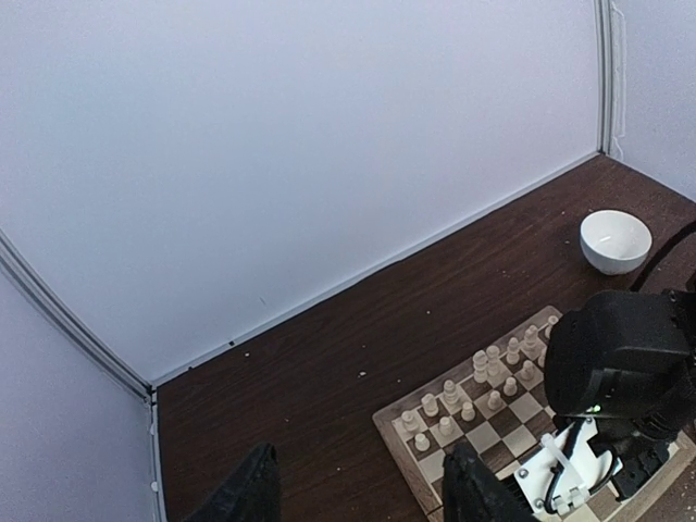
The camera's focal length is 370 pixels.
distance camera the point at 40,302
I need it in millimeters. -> around 428 millimeters
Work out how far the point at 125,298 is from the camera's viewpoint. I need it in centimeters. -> around 52.4 centimeters
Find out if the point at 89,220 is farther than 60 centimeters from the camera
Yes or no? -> no
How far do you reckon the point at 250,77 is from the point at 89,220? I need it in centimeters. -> around 31.1 centimeters
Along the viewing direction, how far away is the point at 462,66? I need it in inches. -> around 20.9 inches
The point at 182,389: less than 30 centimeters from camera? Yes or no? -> no
